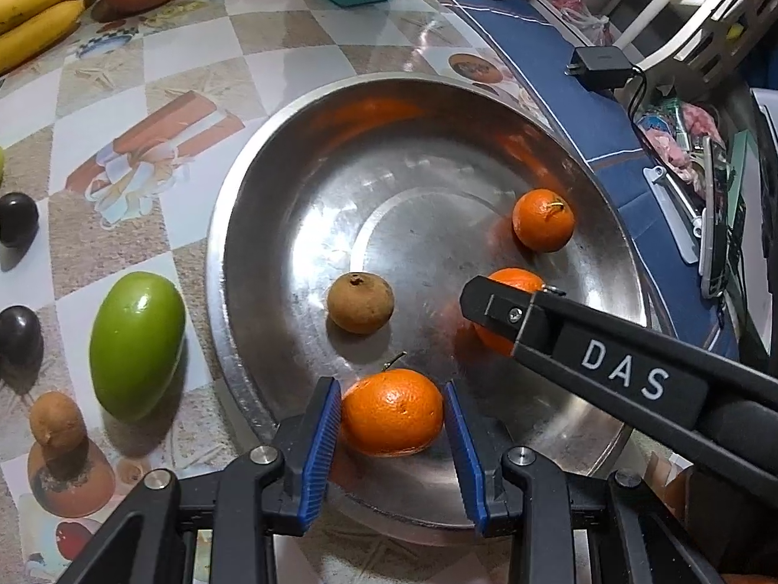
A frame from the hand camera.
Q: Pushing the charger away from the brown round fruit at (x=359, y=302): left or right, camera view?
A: Right
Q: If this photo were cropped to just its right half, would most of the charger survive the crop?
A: Yes
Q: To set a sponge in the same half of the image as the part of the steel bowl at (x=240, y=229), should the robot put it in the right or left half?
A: Left
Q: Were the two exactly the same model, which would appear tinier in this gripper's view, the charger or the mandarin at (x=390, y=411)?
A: The charger
